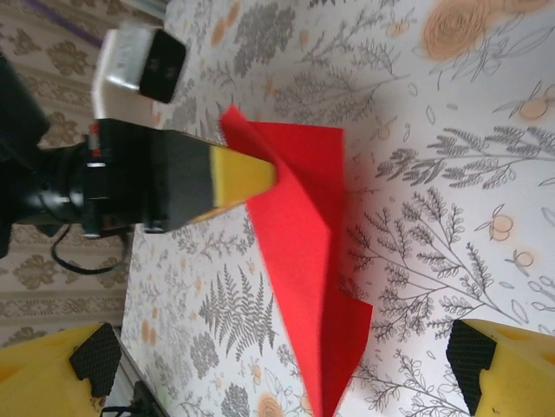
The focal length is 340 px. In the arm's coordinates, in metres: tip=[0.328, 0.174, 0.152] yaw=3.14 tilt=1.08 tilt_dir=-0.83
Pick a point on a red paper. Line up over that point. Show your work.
Red paper: pixel (297, 217)
Spot straight below the gripper: (489, 315)
Gap right in the image ~ -0.069 m
Gap up in the image ~ 0.057 m
Image right, in the arm's axes = (cos(yaw), sin(yaw)) = (cos(3.14), sin(3.14)) = (-1.000, 0.002)
Image up, in the arm's axes = (-sin(yaw), cos(yaw)) = (-0.002, -1.000)
Move = gap right * image right + gap up * image up = -0.069 * (-1.000, 0.002) + 0.057 * (-0.002, -1.000) = (0.069, -0.057) m
Target = tip + move = (0.328, 0.174) + (0.069, -0.057) = (0.397, 0.117) m
Distance to move = sqrt(0.069**2 + (-0.057)**2) = 0.089 m
Lined up before the move (within 0.02 m)? 0.089 >= 0.02, so no
